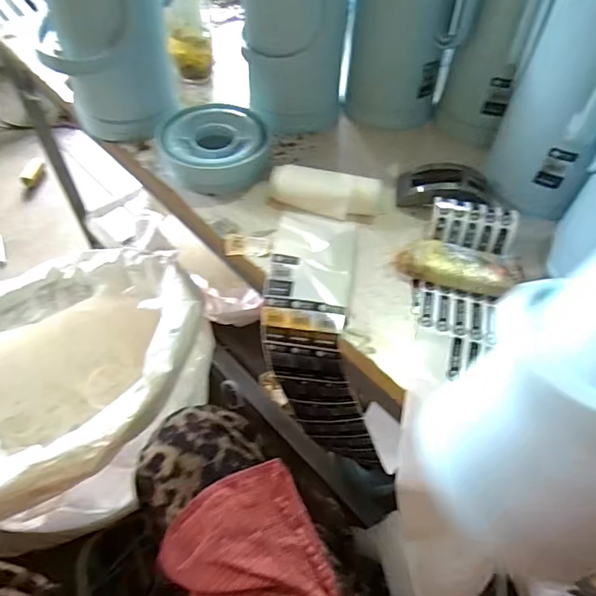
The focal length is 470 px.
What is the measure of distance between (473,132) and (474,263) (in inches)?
10.34

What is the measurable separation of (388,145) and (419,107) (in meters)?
0.08

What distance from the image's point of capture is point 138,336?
723 millimetres

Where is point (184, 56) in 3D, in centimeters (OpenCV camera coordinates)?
(-19.3, -41.0, 79.9)

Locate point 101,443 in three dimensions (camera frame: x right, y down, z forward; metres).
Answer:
(-0.221, 0.163, 0.528)

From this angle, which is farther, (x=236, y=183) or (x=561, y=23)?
(x=236, y=183)

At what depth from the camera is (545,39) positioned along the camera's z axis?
54.2 centimetres

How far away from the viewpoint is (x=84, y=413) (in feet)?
2.15

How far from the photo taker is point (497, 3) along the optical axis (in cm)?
60.1

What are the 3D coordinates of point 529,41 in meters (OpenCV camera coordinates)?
(0.278, -0.307, 0.564)

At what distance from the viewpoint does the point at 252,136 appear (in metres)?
0.68

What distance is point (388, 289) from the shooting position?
0.57 metres

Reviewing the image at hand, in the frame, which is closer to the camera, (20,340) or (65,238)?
(20,340)

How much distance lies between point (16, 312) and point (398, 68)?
65.6 cm

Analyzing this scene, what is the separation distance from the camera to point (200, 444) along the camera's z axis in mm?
471

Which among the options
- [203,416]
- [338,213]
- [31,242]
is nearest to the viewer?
[203,416]

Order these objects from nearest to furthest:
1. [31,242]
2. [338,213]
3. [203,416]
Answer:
[203,416] < [338,213] < [31,242]

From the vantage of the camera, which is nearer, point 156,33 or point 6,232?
point 156,33

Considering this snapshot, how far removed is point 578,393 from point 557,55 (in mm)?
457

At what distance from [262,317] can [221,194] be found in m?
0.20

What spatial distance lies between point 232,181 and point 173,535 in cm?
44.2

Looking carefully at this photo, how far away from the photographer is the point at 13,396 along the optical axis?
0.65 metres

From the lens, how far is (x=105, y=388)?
26.82 inches
